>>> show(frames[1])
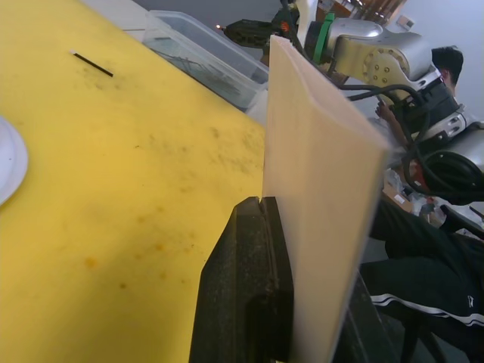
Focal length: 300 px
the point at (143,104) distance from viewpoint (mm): 310
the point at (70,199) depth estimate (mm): 186
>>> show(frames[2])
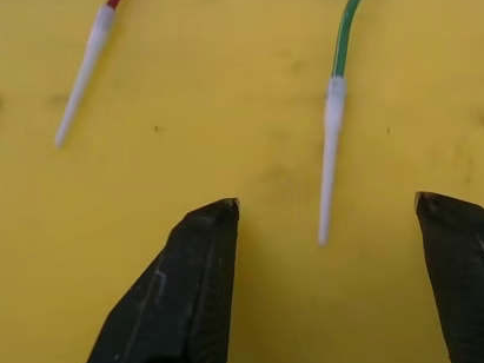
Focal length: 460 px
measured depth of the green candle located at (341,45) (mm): 125
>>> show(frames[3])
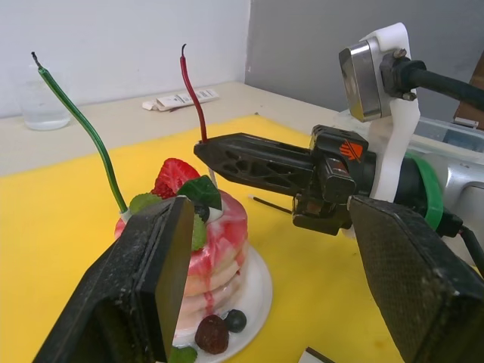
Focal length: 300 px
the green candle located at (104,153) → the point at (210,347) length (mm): 119
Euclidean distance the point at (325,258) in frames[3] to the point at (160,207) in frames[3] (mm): 201
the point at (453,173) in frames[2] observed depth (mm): 107
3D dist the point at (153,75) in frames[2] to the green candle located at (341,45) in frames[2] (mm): 53
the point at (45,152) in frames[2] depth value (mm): 119
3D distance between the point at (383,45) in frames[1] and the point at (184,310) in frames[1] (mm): 329
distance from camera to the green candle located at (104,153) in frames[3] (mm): 143
